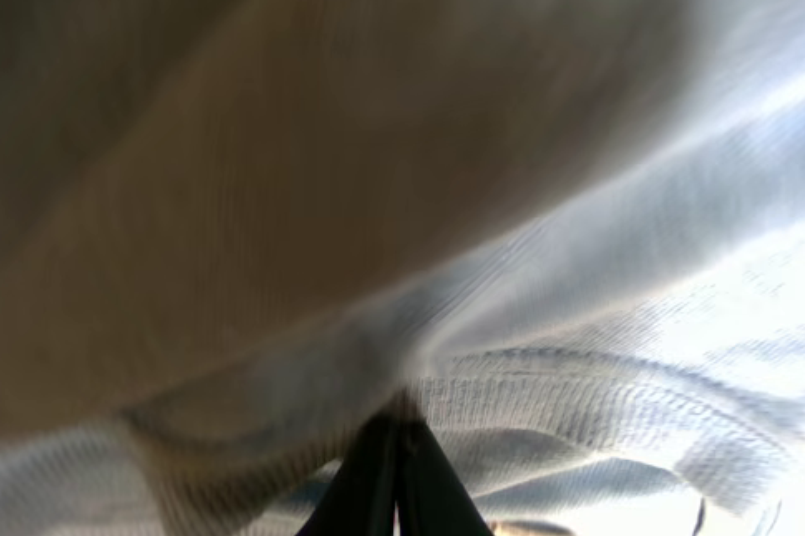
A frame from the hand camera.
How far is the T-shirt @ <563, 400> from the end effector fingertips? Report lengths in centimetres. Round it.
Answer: 3 centimetres.
